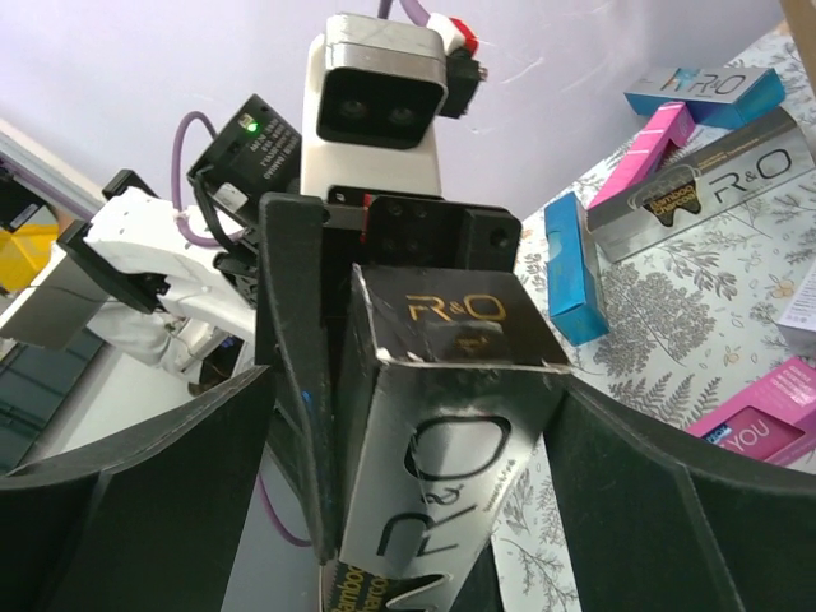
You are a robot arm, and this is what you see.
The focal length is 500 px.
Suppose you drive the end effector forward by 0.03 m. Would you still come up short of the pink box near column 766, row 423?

yes

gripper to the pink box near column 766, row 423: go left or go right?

right

